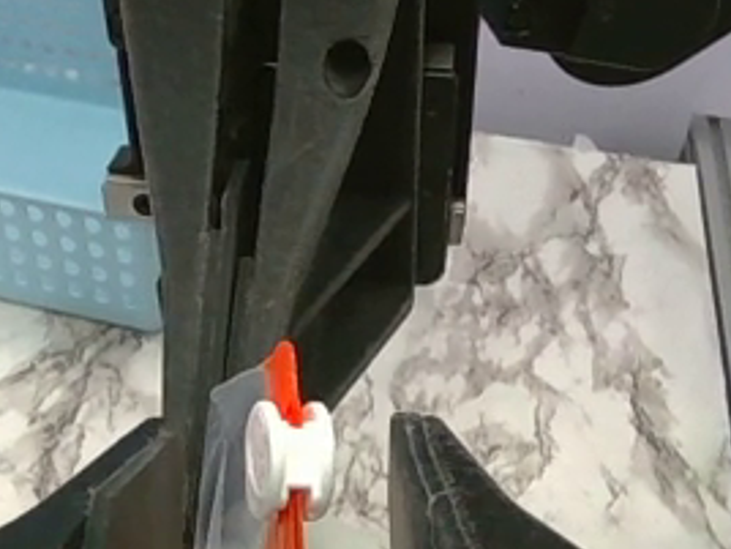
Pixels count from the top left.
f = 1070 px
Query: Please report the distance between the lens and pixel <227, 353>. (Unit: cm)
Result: around 17.3 centimeters
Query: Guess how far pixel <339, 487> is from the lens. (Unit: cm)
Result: around 49.3 centimeters
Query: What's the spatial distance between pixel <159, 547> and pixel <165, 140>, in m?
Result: around 0.073 meters
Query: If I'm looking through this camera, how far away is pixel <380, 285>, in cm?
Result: around 22.0 centimeters
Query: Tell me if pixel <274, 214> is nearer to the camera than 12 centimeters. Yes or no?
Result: no
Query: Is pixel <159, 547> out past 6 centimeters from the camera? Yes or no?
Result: yes
